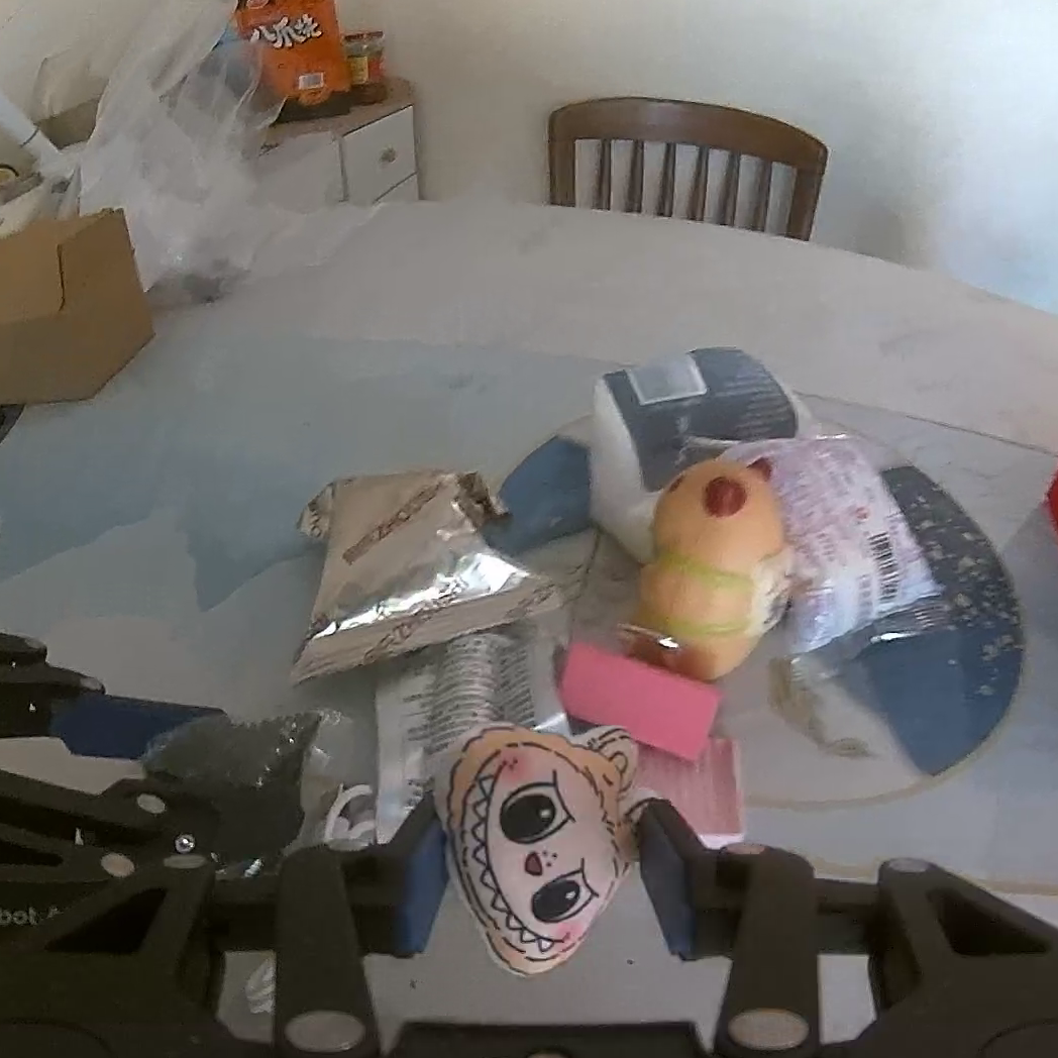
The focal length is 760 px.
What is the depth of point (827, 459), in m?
0.269
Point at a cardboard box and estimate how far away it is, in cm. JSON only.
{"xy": [47, 311], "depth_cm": 36.0}
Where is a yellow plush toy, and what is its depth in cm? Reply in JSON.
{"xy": [715, 580], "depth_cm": 23.1}
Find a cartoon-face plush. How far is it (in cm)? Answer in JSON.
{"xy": [535, 808], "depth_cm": 13.0}
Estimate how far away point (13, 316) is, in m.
0.362
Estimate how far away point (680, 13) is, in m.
0.874
